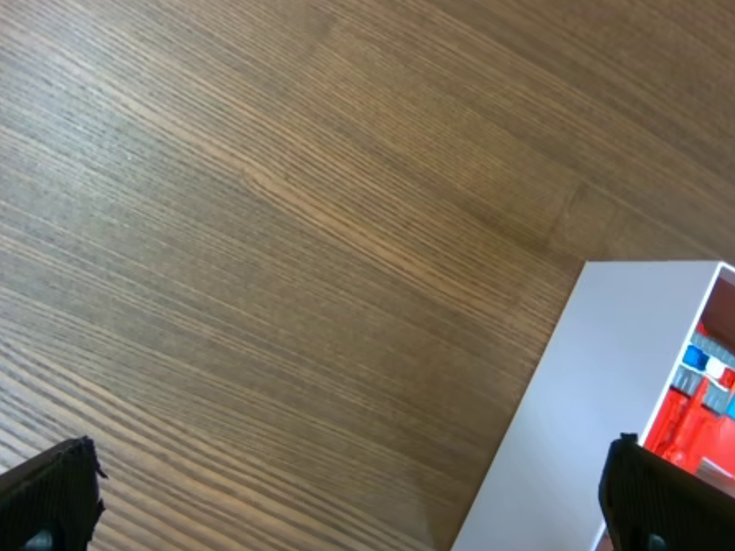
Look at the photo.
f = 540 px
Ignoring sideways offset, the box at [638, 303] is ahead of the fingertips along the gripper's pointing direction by 0.149 m.
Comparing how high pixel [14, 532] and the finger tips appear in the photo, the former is lower.
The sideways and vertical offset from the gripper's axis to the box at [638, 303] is 0.135 m right and 0.049 m down.
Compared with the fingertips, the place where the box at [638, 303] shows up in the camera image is higher.
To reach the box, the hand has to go right.
